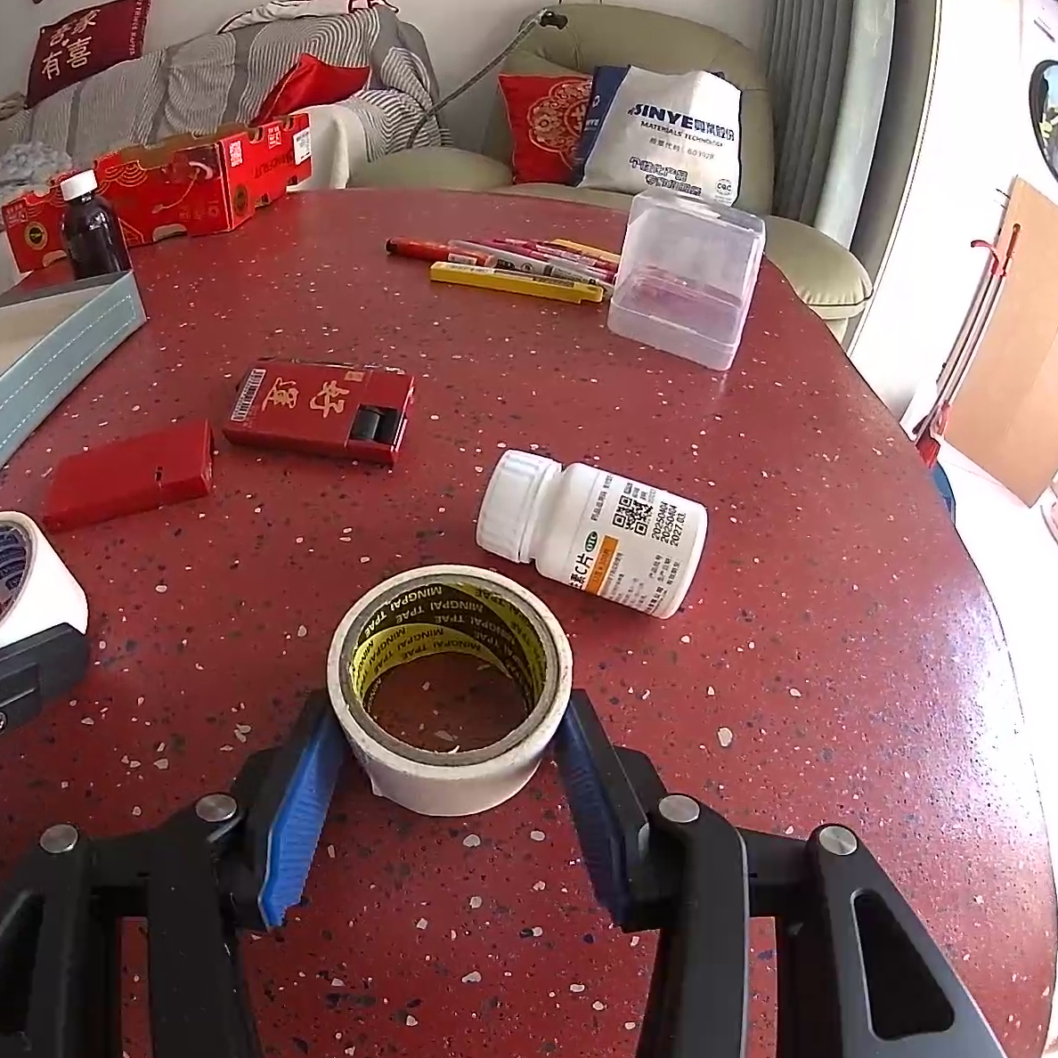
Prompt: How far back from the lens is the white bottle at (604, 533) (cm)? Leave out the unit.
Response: 12.9

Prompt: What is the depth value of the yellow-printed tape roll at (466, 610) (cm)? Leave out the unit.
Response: 12.3

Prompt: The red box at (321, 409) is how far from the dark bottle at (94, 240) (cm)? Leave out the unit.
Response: 25.3

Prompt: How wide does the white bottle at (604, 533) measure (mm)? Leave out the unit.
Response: 31

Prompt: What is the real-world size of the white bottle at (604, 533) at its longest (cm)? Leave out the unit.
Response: 5.6

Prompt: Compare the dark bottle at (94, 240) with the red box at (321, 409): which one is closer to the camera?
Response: red box

